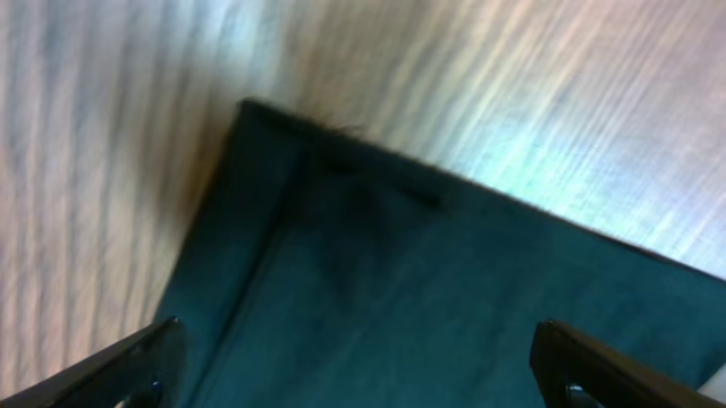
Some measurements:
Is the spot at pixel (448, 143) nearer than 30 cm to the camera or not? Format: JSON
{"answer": true}

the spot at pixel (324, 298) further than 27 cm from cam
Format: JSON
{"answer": false}

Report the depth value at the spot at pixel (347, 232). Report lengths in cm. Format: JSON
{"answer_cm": 16.3}

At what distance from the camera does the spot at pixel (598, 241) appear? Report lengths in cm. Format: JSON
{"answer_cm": 18.8}

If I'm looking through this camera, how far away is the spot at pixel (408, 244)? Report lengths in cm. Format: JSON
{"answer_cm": 17.1}

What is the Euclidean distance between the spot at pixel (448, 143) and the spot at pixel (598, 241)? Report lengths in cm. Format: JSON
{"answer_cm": 10.2}

